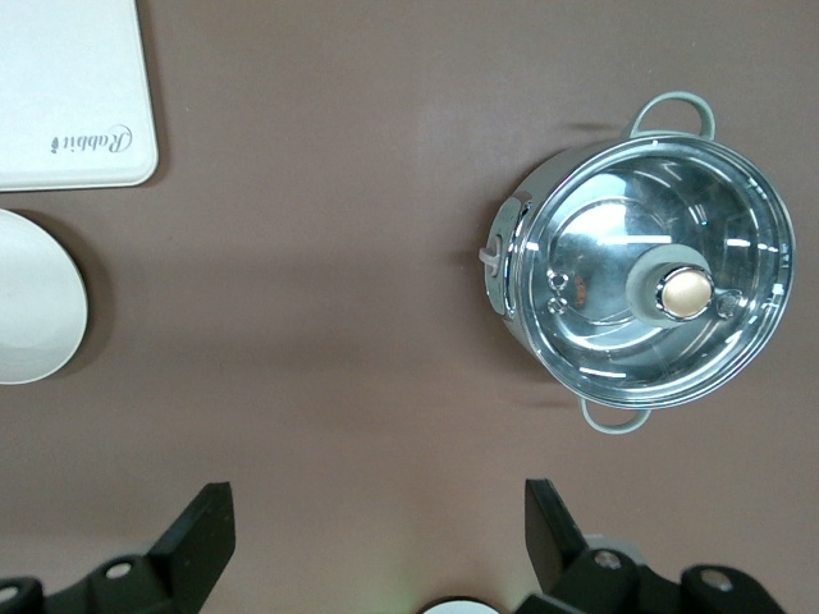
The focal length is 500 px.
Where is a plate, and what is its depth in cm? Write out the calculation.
Location: (44, 301)
Opposite edges: (44, 230), (44, 376)
Size in pixels = 376 - 230 = 146 px
True size ≈ 16.4 cm
Distance = focal length · true size / size in pixels = 500 · 16.4 / 146 = 56.2 cm
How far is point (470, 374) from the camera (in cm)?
58.3
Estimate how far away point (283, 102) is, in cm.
51.0
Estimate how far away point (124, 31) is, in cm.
49.1
